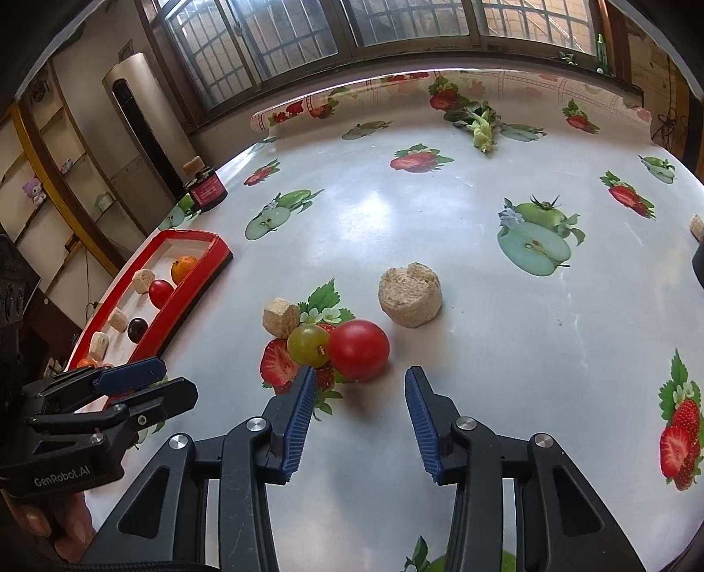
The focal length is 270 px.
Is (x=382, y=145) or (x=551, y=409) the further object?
(x=382, y=145)

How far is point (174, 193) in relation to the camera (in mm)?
1515

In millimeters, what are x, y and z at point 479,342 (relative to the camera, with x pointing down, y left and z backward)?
(22, -67, -140)

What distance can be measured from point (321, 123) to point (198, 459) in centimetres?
58.9

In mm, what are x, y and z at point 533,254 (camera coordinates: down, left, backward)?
(-35, -125, -164)

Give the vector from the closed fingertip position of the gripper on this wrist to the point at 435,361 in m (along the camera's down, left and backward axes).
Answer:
(-0.005, -0.041, -0.012)

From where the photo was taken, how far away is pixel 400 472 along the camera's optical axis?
0.111 meters

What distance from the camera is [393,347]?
0.153m

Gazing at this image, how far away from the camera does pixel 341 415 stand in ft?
0.449

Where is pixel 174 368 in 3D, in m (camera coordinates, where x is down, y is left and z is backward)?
(0.056, 0.161, -0.191)

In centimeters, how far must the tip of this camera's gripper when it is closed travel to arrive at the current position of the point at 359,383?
1.8

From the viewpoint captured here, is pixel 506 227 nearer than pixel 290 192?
Yes

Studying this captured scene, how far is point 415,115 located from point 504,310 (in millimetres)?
431

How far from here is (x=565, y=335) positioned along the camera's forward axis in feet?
0.407

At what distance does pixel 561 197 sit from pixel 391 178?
0.180 m

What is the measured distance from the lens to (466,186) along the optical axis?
230 millimetres

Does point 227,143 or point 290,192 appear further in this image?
point 227,143

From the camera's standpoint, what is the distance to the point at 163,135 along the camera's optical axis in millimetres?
1200

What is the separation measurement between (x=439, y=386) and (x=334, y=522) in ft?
0.295

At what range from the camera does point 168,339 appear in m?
0.210

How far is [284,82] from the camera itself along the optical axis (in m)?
1.152

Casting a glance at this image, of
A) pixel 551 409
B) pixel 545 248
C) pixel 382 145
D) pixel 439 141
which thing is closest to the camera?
pixel 551 409

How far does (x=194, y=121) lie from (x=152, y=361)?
7.193 feet

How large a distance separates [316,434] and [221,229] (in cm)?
29.7

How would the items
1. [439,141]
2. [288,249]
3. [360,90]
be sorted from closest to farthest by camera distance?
[288,249], [439,141], [360,90]

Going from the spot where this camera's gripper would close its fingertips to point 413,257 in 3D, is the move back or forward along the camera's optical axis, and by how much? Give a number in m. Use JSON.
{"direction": "forward", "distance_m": 0.062}

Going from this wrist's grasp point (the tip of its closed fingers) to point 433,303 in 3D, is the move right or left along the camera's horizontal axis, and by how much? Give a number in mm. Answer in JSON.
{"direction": "right", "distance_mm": 39}
